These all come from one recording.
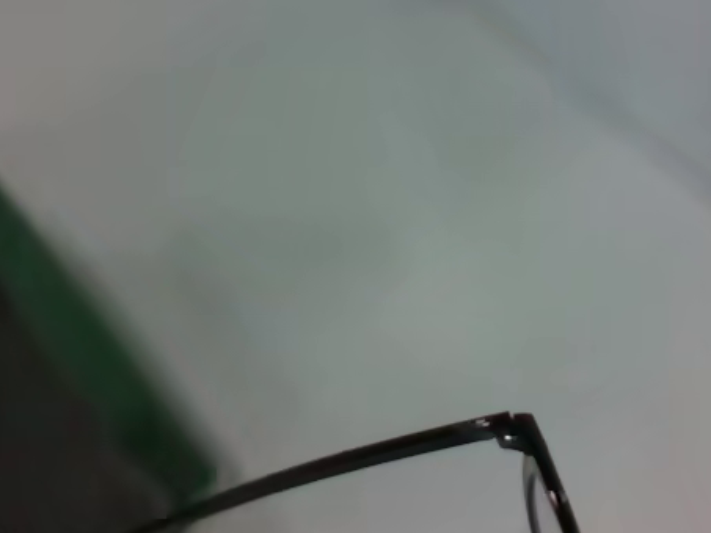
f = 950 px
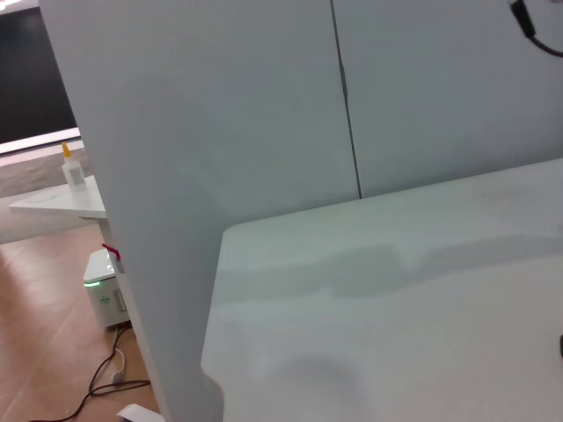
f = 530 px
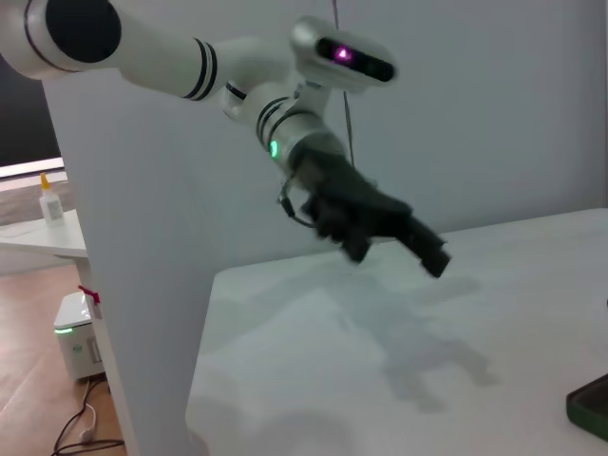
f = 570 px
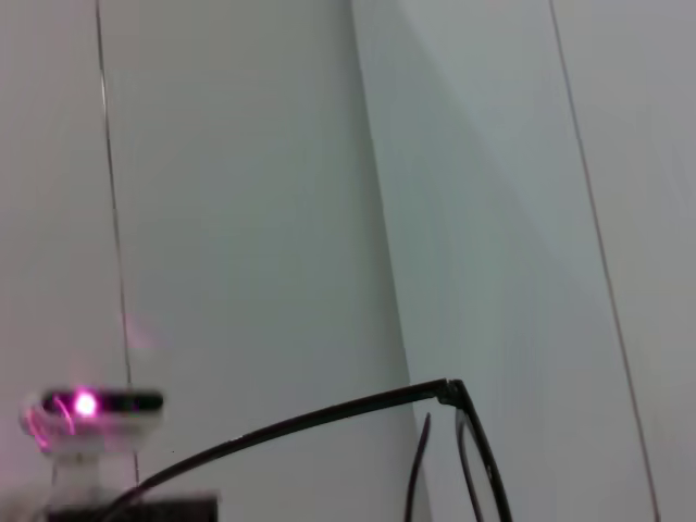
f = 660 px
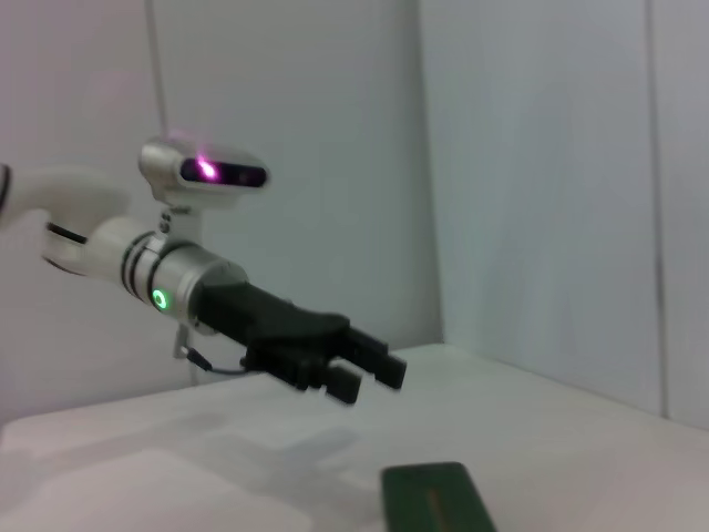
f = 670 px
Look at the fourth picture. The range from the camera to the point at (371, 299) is 35.4 in.
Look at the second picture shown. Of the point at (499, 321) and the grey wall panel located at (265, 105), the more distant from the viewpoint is the grey wall panel located at (265, 105).
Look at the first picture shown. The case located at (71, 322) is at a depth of 12.9 in.
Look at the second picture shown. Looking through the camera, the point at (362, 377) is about 15.8 in away.
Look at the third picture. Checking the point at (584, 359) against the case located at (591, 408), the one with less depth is the case located at (591, 408).
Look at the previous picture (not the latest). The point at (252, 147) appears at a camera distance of 32.7 in.
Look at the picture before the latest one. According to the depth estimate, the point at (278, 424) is 31.7 in from the camera.
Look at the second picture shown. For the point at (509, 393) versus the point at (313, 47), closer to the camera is the point at (509, 393).
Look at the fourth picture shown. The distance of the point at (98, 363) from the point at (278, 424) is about 8.7 in.
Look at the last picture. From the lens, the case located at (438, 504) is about 18.8 in away.
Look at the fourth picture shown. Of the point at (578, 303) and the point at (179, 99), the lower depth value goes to the point at (578, 303).
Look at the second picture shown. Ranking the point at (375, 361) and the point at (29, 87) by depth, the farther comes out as the point at (29, 87).
